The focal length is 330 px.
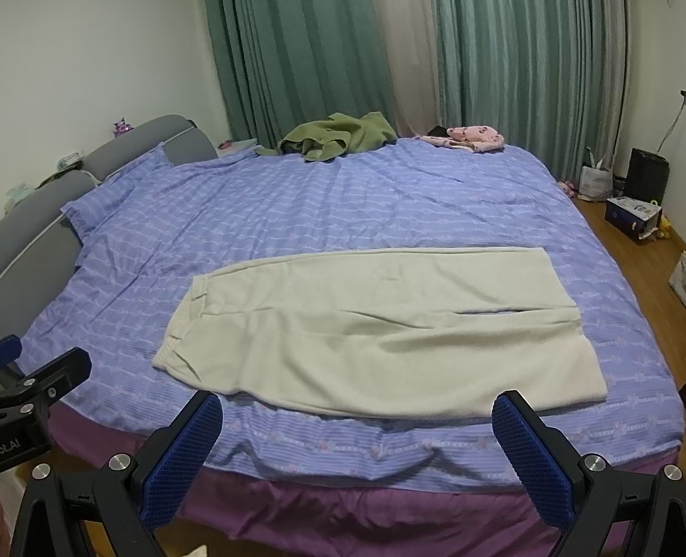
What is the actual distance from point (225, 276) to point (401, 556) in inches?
30.07

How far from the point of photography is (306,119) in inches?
94.78

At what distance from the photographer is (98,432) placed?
0.55 metres

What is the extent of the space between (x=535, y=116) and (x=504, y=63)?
18.78 inches

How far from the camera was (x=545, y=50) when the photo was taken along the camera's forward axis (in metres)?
1.57

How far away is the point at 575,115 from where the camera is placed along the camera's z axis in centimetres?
178.7

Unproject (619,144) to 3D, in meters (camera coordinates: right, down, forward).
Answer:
(2.214, -1.133, 1.790)

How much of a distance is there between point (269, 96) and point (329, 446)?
2.56 meters

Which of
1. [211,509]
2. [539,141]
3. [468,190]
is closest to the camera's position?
[211,509]

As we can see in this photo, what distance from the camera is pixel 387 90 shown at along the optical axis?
2112mm

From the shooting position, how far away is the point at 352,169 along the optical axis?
1278 mm

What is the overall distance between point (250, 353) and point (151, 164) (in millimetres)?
1360

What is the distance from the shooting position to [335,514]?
0.44 m

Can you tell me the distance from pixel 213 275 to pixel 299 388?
44.7 cm

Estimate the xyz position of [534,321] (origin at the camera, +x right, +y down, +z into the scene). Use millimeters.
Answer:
(372, 81, 558)

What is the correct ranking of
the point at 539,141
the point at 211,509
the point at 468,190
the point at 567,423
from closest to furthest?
the point at 567,423 < the point at 211,509 < the point at 468,190 < the point at 539,141

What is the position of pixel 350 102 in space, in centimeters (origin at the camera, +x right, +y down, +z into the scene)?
(4.5, -135.2, 227.0)

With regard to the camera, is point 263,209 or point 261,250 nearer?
point 261,250

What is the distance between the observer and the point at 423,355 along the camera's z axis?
0.56m

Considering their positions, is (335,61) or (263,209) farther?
(335,61)

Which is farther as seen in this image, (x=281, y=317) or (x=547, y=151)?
(x=547, y=151)

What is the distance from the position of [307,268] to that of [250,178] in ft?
2.88

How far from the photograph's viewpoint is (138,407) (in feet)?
1.79
